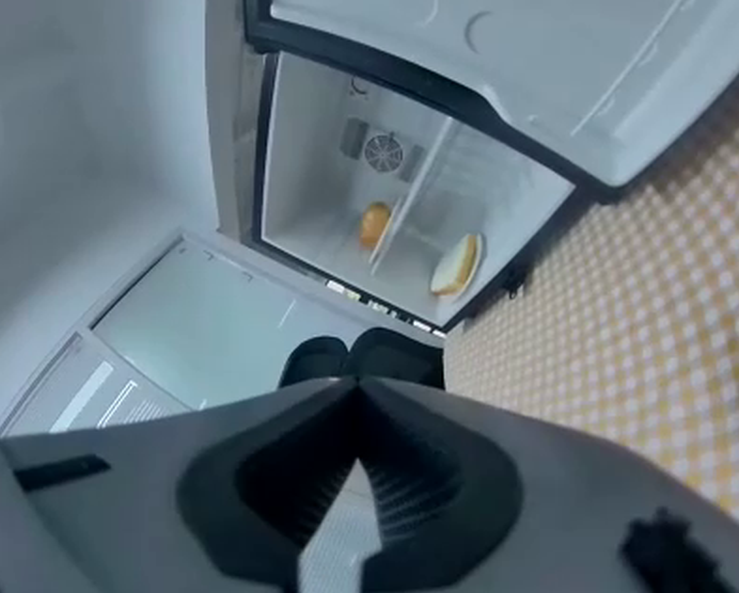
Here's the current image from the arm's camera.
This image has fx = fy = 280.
What distance separates the spot at (314, 304) from the camera? Tell me briefly. Answer: Maybe 2.01m.
What distance separates the spot at (140, 145) from the camera? Tell me briefly. Answer: Maybe 1.64m.
What distance separates the spot at (213, 164) from the camera? Tell me briefly. Answer: Maybe 1.54m.
What distance separates the spot at (126, 168) from the camera? Tell me briefly. Answer: Maybe 1.90m.
What distance separates the spot at (190, 96) from the camera? Tell me briefly. Answer: Maybe 1.18m.
What distance separates the spot at (557, 25) from the camera? Tell me briefly. Answer: Maybe 0.14m.
Let me know the depth of the spot at (399, 149). Answer in a sentence. Answer: The depth is 0.54m.
